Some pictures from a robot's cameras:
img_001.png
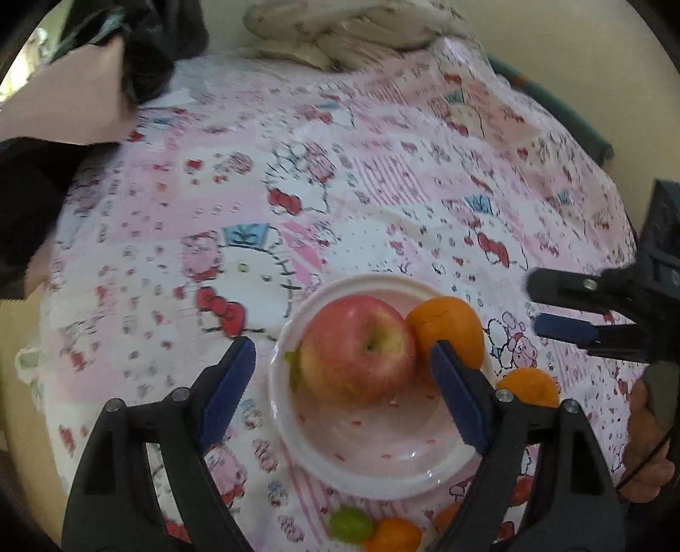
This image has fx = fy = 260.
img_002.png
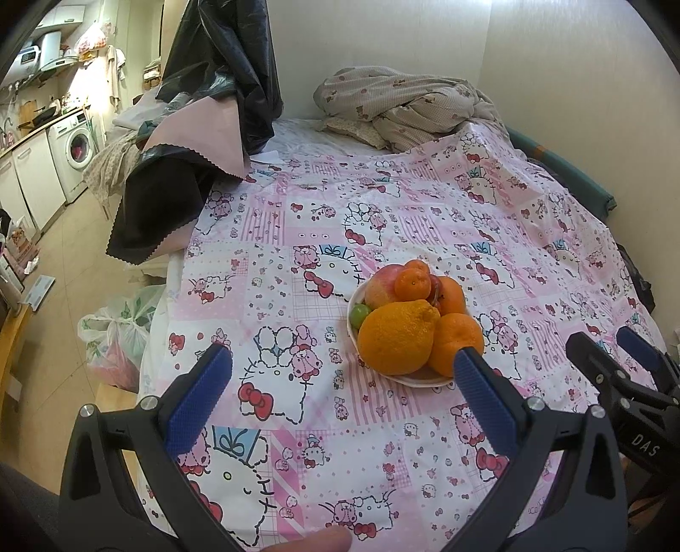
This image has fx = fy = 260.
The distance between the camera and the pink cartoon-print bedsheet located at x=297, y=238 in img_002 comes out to 49.2 cm.
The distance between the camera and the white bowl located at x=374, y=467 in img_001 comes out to 16.6 cm.
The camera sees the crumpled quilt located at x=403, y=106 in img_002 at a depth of 86.7 cm.
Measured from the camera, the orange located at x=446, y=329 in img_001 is 18.1 cm away.
